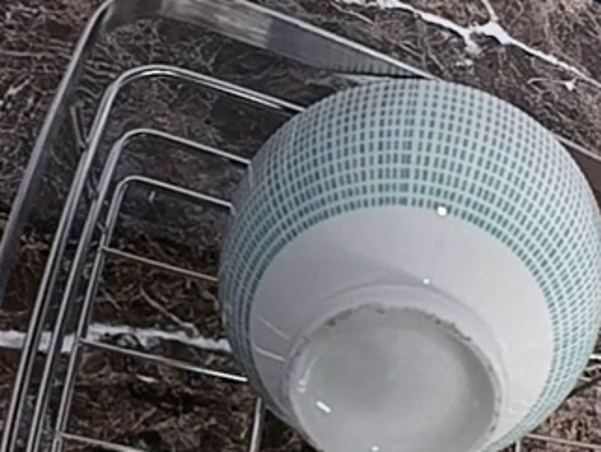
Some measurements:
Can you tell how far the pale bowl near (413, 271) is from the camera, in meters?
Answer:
~0.126 m.
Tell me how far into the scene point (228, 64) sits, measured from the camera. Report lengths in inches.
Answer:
~10.8 in.
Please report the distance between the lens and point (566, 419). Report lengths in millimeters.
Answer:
~281 mm.
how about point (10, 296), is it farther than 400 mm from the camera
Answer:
No.
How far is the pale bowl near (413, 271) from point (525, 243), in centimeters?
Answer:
~2.7 cm.
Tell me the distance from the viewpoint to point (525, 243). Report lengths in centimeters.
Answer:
~13.2 cm.
